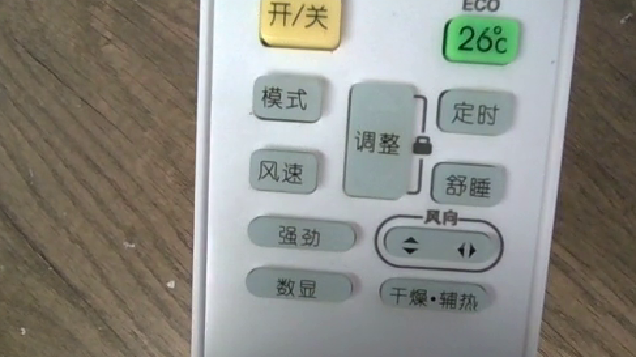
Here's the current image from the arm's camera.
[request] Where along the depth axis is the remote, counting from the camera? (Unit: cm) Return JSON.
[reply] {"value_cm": 7.4}
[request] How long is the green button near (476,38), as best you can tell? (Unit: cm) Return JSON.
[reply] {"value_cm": 1.1}
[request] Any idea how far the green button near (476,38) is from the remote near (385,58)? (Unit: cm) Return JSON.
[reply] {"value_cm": 1.3}
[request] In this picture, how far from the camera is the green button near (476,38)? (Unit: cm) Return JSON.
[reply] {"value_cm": 7.3}
